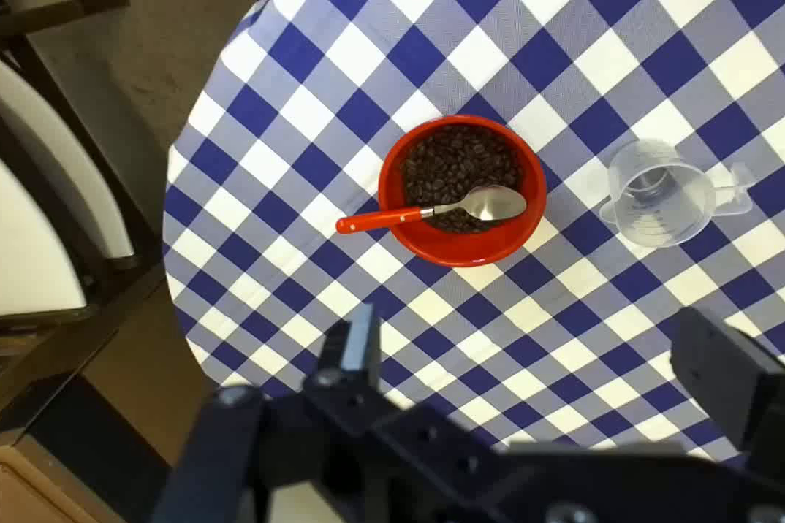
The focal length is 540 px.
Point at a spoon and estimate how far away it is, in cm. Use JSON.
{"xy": [493, 203], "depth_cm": 55.8}
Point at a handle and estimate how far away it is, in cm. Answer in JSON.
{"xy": [379, 220], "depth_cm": 54.2}
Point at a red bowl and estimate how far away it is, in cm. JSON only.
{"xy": [450, 249], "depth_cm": 59.9}
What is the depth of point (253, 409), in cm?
10.2
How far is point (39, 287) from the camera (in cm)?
99.5
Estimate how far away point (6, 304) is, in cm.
103.6
